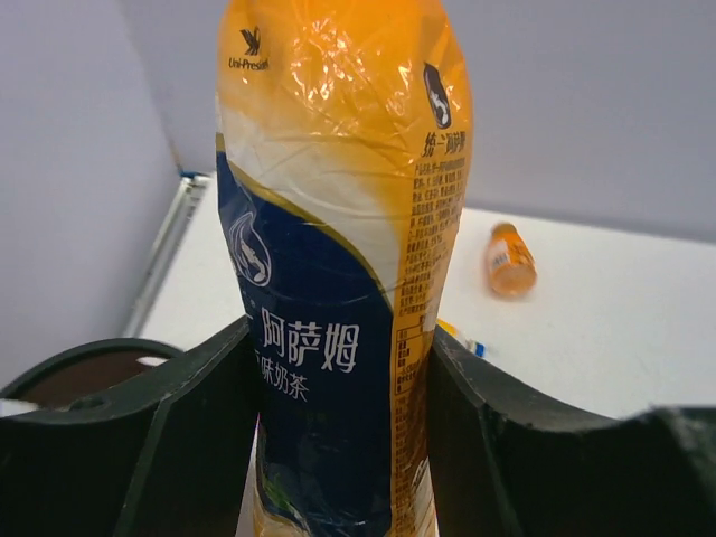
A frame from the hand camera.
The spot at pixel 205,55 has a depth from the camera of 57 centimeters.
The range from the camera to the spot at pixel 86,284 is 55 centimeters.
Between the spot at pixel 336,72 and the spot at pixel 205,55, the distance is 59 centimeters.
The image puts the spot at pixel 336,72 at a depth of 8 centimeters.
The spot at pixel 669,124 sits 57 centimeters from the camera.
When the spot at pixel 496,392 and the spot at pixel 558,335 are compared by distance to the camera, the closer is the spot at pixel 496,392.
The camera's distance to the spot at pixel 427,186 comes out to 9 centimeters.
